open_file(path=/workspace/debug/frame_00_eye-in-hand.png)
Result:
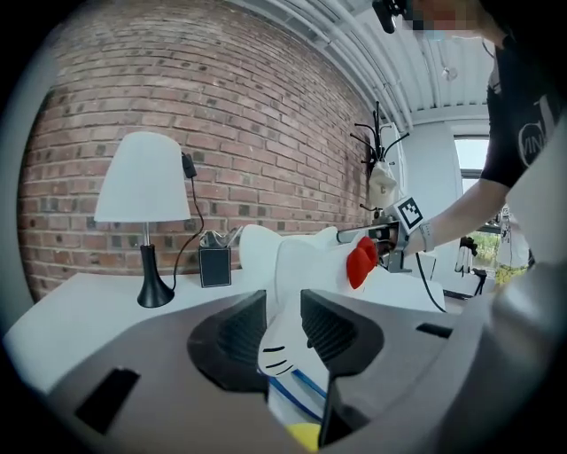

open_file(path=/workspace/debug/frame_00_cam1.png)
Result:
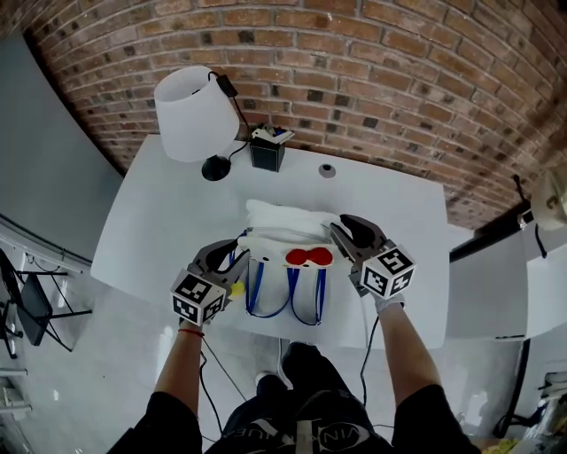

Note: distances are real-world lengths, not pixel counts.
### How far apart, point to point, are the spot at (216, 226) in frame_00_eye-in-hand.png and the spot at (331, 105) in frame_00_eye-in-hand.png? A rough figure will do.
1117 mm

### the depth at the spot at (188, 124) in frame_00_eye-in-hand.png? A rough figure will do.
338 mm

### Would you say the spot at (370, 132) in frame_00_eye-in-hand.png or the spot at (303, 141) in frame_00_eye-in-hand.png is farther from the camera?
the spot at (370, 132) in frame_00_eye-in-hand.png

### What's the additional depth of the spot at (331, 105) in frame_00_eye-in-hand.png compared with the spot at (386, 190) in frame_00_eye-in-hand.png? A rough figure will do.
112 mm

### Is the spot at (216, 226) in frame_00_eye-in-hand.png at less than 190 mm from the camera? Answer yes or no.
no

